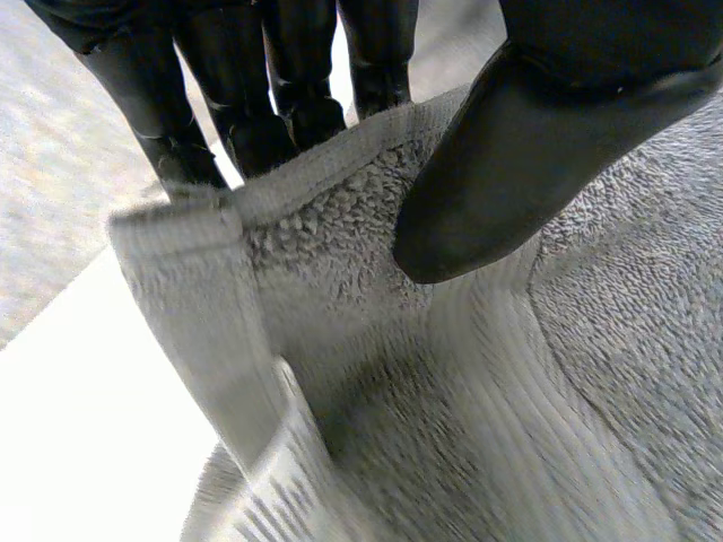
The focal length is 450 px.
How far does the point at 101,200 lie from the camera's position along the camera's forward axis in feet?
1.856

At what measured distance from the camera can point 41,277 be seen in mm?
538

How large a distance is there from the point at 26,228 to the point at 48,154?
9.2cm

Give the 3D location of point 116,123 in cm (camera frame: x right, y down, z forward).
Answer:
(-31.3, -19.3, 56.0)

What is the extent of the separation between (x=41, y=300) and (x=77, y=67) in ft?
0.936

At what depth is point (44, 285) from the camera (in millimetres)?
542

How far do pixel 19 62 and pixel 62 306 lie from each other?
274 mm

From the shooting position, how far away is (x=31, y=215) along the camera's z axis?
519 millimetres

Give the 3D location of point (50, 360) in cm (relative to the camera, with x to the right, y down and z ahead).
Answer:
(-31.0, 8.5, 43.6)

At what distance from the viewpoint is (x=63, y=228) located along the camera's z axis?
0.544m

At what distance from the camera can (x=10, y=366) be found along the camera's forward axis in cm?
46.7

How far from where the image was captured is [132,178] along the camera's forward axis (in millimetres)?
585

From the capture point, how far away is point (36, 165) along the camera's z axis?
0.513 meters

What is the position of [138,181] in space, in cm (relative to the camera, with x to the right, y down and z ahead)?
(-30.1, -12.6, 59.1)

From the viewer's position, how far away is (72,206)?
0.546 metres
